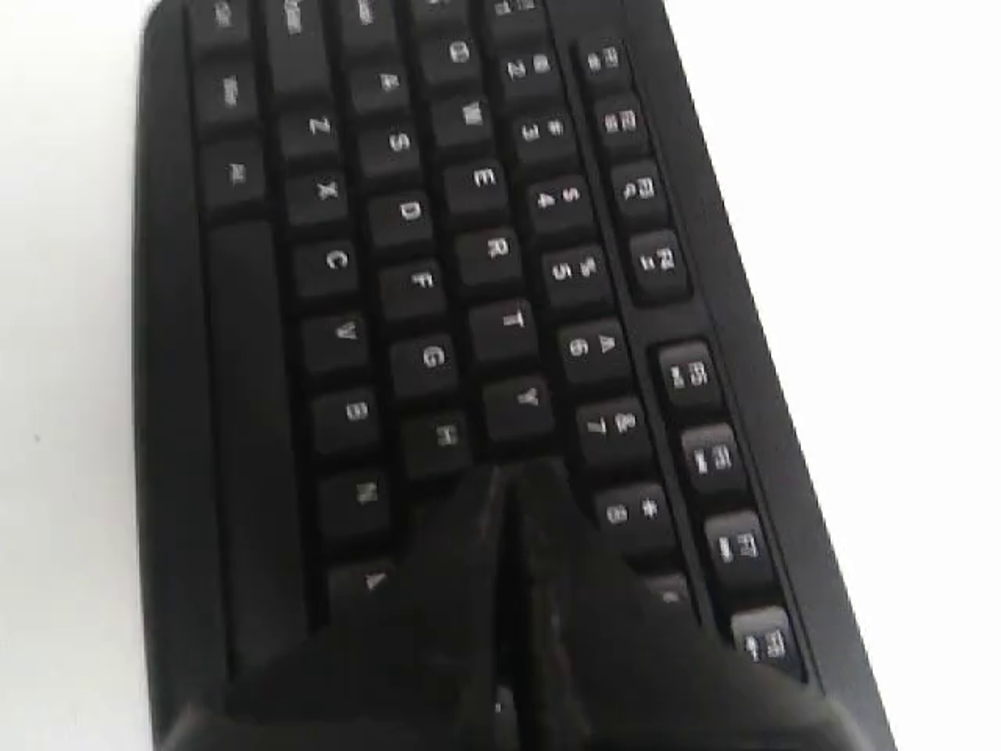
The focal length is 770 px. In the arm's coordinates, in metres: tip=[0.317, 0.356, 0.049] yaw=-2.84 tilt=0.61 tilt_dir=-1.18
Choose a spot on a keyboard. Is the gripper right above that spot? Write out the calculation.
Keyboard: pixel (435, 249)
Spot straight below the gripper: (513, 556)
Error right in the picture ≈ -0.020 m
Error up in the picture ≈ 0.070 m
Picture right, in the arm's axes = (cos(yaw), sin(yaw)) = (cos(-2.84), sin(-2.84)) = (-0.955, -0.297)
Picture up, in the arm's axes = (-sin(yaw), cos(yaw)) = (0.297, -0.955)
Move = error right · picture right + error up · picture up = -0.020 · (-0.955, -0.297) + 0.070 · (0.297, -0.955) = (0.040, -0.061) m
Goal = tip + move = (0.317, 0.356) + (0.040, -0.061) = (0.357, 0.295) m
Distance to move = √(0.040² + (-0.061)²) = 0.073 m
Lined up (within 0.02 m)? 0.073 ≥ 0.02, so no
